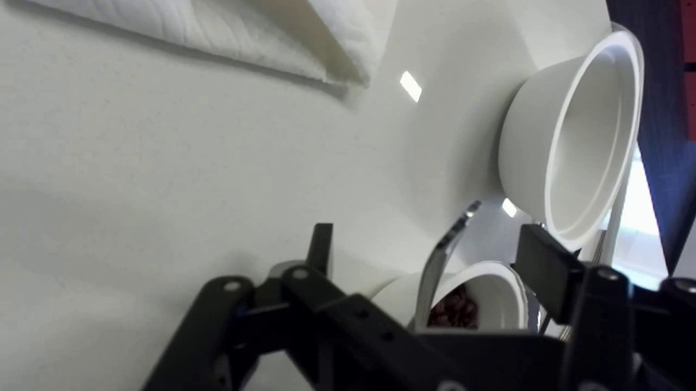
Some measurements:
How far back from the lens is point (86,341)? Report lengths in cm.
14.7 cm.
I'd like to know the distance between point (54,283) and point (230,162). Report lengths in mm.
74 mm.
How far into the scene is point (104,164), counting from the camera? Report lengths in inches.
5.4 in.
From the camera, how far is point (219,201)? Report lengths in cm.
16.7 cm.
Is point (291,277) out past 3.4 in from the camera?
Yes.
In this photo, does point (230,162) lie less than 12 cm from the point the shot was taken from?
No.
